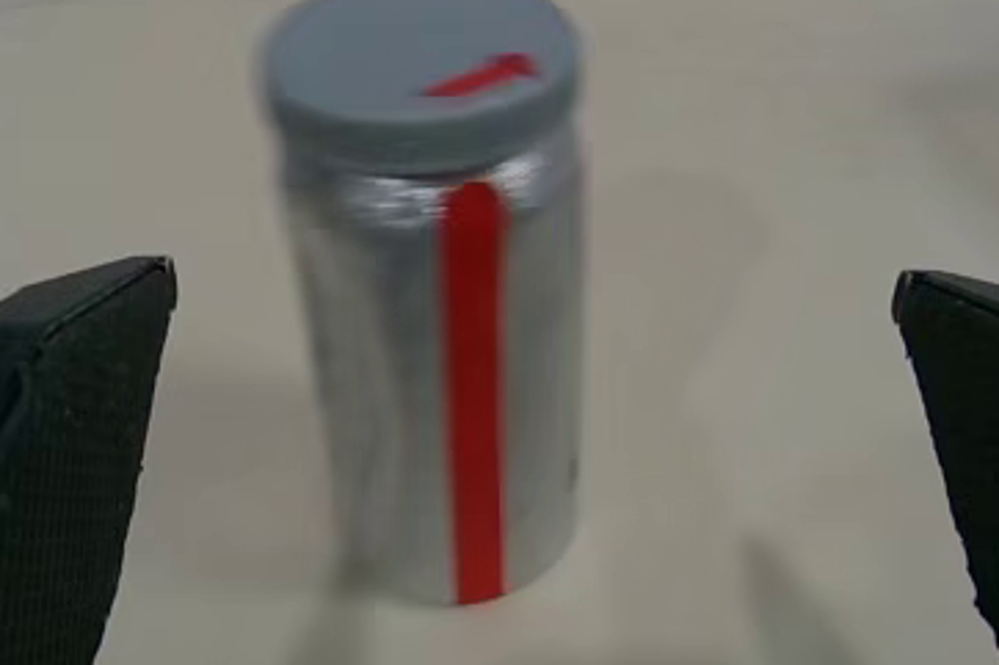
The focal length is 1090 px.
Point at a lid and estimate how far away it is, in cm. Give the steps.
Pixel: (393, 75)
Opposite edges: (263, 74), (578, 74)
Apparent size = 578 - 263 = 315 px
True size ≈ 3.9 cm
Distance from the camera = focal length · true size / apparent size = 1090 · 3.9 / 315 = 13.5 cm
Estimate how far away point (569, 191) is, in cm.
14.5
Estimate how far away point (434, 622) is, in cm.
17.7
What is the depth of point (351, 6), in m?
0.151
